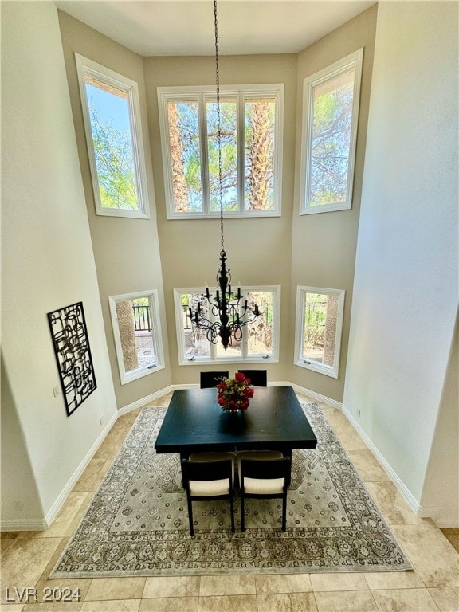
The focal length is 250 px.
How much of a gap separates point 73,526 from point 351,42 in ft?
24.1

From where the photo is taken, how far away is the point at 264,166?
15.7 ft

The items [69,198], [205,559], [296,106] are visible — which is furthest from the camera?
[296,106]

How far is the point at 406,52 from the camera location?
292 cm

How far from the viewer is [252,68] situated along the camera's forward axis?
4.38 m

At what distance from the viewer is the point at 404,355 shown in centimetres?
306

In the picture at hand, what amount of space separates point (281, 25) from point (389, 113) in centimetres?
216

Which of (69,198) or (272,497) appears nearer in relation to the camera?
(272,497)

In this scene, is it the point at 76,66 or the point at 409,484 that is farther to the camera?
the point at 76,66

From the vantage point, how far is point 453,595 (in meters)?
2.22

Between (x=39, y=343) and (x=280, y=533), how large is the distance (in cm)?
335

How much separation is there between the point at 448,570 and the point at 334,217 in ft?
14.6

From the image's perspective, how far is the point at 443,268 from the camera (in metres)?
2.48

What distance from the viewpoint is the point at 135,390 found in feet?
16.3

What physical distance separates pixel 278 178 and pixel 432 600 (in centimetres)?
562

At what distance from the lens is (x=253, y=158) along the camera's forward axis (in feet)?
15.6

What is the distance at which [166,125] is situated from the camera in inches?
179

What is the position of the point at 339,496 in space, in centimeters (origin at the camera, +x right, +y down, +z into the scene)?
(135, 234, 312)

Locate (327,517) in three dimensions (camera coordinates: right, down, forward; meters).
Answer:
(1.11, 2.39, 2.87)

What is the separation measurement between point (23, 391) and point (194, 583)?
2.45m

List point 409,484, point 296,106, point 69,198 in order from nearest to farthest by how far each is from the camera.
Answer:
point 409,484, point 69,198, point 296,106

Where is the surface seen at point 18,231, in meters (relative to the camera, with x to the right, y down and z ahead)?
(-2.18, -0.77, 2.63)
